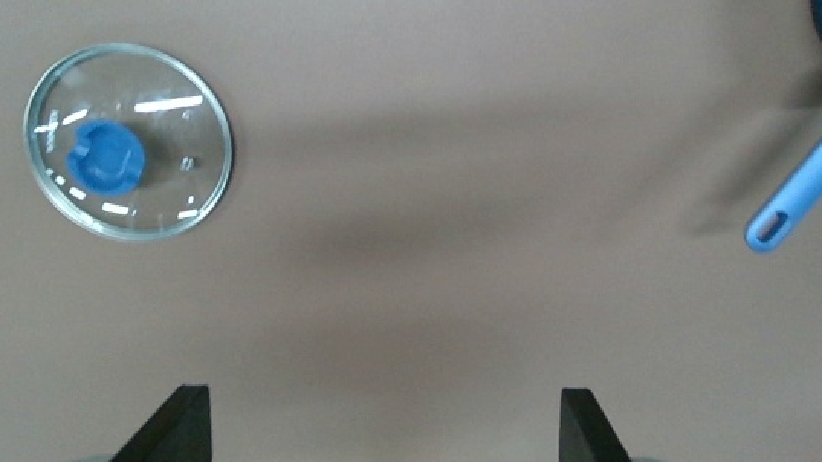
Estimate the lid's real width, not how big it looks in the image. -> 17.2 centimetres
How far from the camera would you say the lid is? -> 46.1 centimetres
